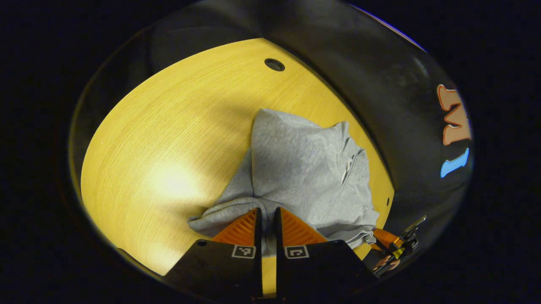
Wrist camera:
<question>What distance is the yellow wooden table seen at 169,139 from the camera at (centimeters)? Number only.</question>
<answer>13.9</answer>
<question>Can you tell how far the point at 244,153 is from the camera (centimeters)? Number only.</question>
<answer>18.2</answer>
<question>Report the point-to-point distance between the yellow wooden table seen at 169,139 and the point at 244,153. I need it in centimeters. Number only.</question>
<answer>10.7</answer>
<question>If I'm looking through this camera, how far away is the point at 280,128 (centimeters)? Number only.</question>
<answer>16.0</answer>
<question>Are the camera and the point at 227,73 separated by more than 10 cm? Write 1 for yes and 0 for no.</question>
<answer>1</answer>
<question>Range to the point at 367,179 (centimeters)? Number only.</question>
<answer>26.8</answer>
<question>what depth is the point at 304,194 at
I need it in centimeters. Number only.</question>
<answer>16.8</answer>
<question>Please tell me whether the point at 326,208 or the point at 164,151 is farther from the camera.</question>
<answer>point at 326,208</answer>
